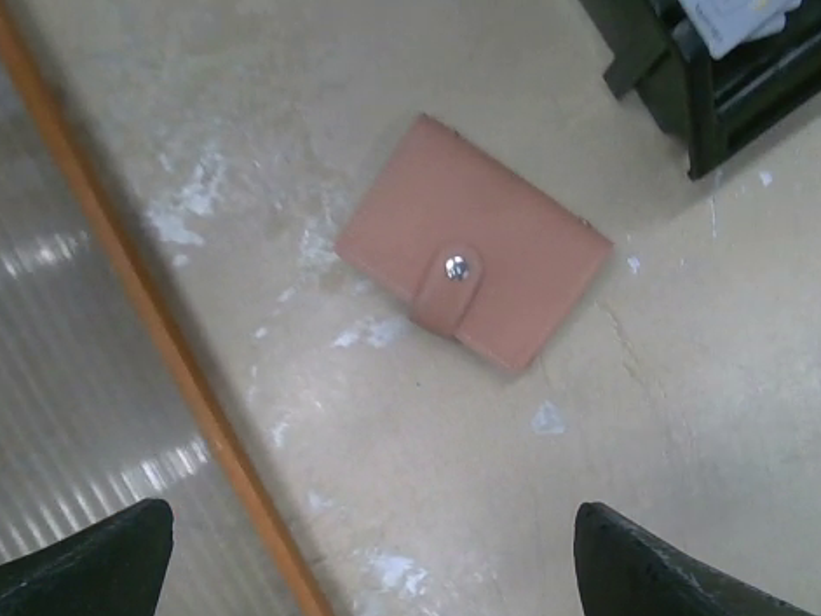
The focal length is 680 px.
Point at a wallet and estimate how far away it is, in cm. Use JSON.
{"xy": [485, 257], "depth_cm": 30.4}
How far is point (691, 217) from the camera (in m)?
0.320
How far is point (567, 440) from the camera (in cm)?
33.8
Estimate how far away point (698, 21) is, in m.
0.285
